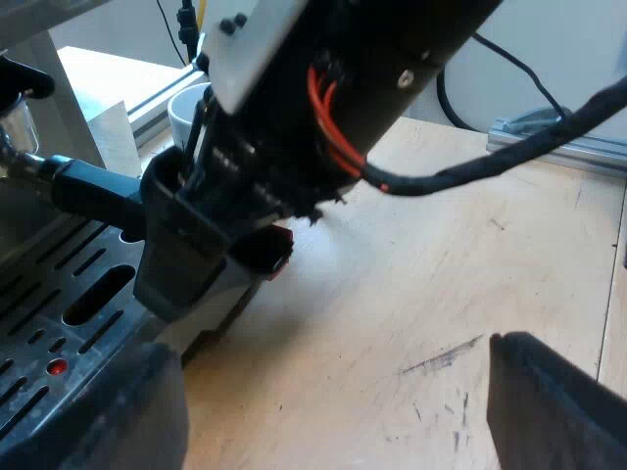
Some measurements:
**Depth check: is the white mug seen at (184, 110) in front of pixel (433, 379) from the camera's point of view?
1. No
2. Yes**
1

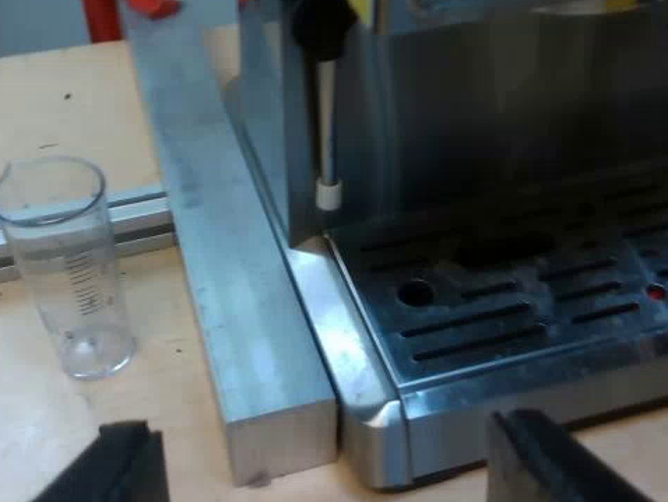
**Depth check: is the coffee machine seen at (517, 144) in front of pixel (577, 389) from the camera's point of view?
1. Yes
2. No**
2

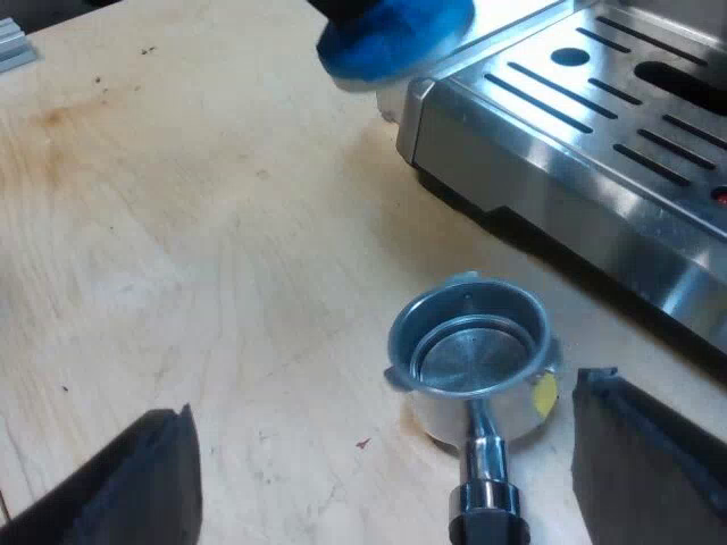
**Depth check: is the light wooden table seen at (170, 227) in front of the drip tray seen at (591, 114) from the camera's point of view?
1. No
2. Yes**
1

